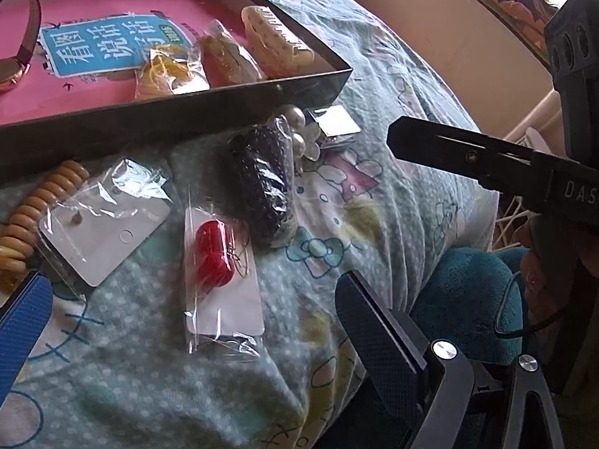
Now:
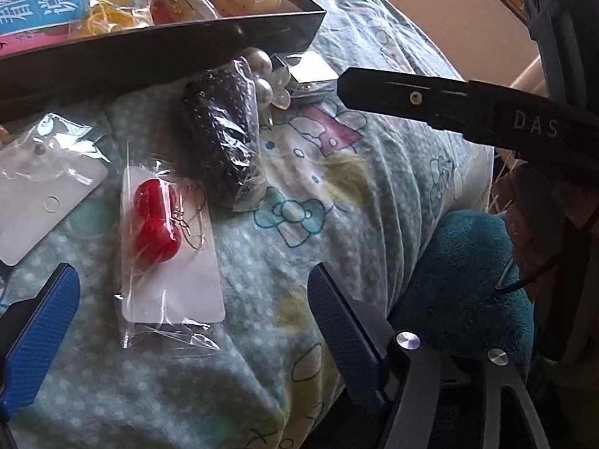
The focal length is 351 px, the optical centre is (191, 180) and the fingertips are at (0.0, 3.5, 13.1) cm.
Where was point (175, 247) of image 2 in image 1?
[230, 275]
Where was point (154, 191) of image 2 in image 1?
[214, 231]
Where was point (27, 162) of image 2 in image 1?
[107, 201]
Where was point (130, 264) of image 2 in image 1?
[195, 288]
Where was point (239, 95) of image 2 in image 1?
[279, 150]
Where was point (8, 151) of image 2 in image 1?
[92, 191]
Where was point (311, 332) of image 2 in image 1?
[328, 346]
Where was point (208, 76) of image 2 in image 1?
[253, 131]
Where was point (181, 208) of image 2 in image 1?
[233, 244]
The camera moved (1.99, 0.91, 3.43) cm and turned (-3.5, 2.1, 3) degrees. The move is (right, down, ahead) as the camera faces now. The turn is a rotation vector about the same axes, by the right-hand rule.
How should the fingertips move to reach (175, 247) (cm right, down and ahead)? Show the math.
Same point in image 1: (230, 275)
Lens distortion: small
With the camera's turn undone = (230, 275) rotated by (3.5, -2.1, -3) degrees = (221, 250)
Disparity in x = 221 − 175 = 46 px
Pixels from centre = 221 − 191 = 30 px
Depth = (focal length × move right − pixels from centre × move ahead) / disparity = (351 × 1.99 − 30 × 3.43) / 46 = (698.49 − 102.9) / 46 = 595.59 / 46 = 12.9 cm
Right of the camera = (x − centre x) × depth / focal length = (175 − 191) × 12.9 / 351 = -0.6 cm
Down from the camera = (y − centre y) × depth / focal length = (247 − 180) × 12.9 / 351 = 2.5 cm
From the fingertips = (right, down, depth) − fingertips = (-0.6, 2.5, 12.9) − (0.0, 3.5, 13.1) = (-0.6, -1.0, -0.2) cm
If I closed now, would that point be between the fingertips? maybe
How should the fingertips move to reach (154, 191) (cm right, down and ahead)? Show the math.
Same point in image 1: (214, 231)
Lens distortion: small
With the camera's turn undone = (214, 231) rotated by (3.5, -2.1, -3) degrees = (203, 208)
Disparity in x = 203 − 154 = 49 px
Pixels from centre = 203 − 191 = 12 px
Depth = (focal length × move right − pixels from centre × move ahead) / disparity = (351 × 1.99 − 12 × 3.43) / 49 = (698.49 − 41.16) / 49 = 657.33 / 49 = 13.4 cm
Right of the camera = (x − centre x) × depth / focal length = (154 − 191) × 13.4 / 351 = -1.4 cm
Down from the camera = (y − centre y) × depth / focal length = (191 − 180) × 13.4 / 351 = 0.4 cm
From the fingertips = (right, down, depth) − fingertips = (-1.4, 0.4, 13.4) − (0.0, 3.5, 13.1) = (-1.4, -3.1, 0.3) cm
If I closed now, would that point be between the fingertips? no
